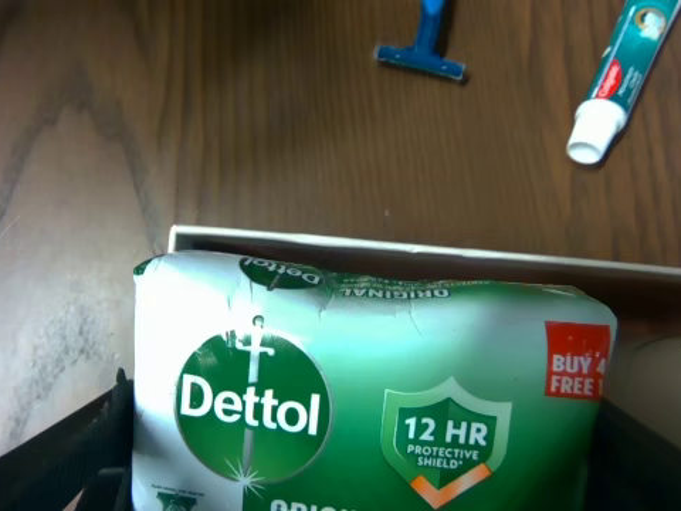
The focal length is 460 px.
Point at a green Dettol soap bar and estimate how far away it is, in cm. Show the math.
Position in the image: (349, 392)
Opposite edges: (135, 380), (602, 387)
Apparent size = √((602 - 135)² + (387 - 380)²) = 467 px
True size ≈ 7.9 cm
Distance = focal length · true size / apparent size = 460 · 7.9 / 467 = 7.8 cm
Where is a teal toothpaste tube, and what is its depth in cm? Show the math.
Position in the image: (605, 108)
Opposite edges: (600, 66), (641, 86)
Apparent size = √((641 - 600)² + (86 - 66)²) = 46 px
True size ≈ 2.0 cm
Distance = focal length · true size / apparent size = 460 · 2.0 / 46 = 20.0 cm
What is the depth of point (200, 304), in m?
0.078
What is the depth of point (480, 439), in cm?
7.4
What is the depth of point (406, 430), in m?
0.074
